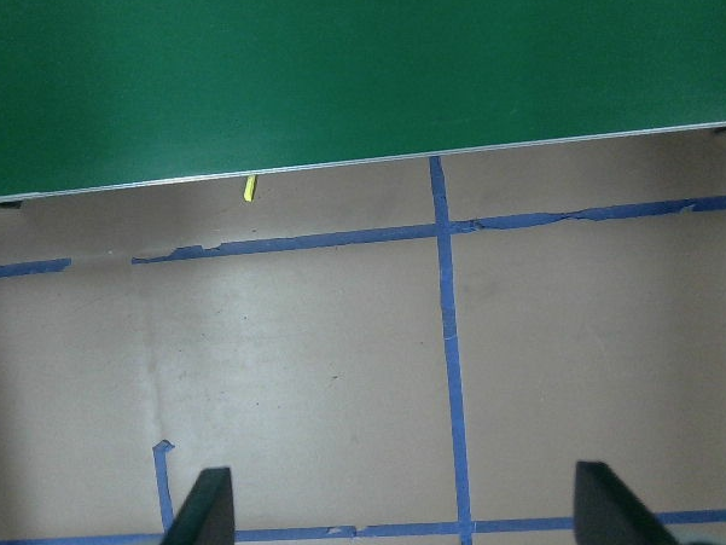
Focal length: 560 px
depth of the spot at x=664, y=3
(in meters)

0.334

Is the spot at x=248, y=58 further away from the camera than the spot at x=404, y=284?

no

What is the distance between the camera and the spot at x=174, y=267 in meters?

0.452

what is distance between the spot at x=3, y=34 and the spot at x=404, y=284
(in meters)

0.330

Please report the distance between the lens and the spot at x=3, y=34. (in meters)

0.374

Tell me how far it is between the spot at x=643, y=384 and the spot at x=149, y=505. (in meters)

0.415

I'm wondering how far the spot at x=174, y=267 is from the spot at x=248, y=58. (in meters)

0.181

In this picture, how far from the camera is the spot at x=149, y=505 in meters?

0.474

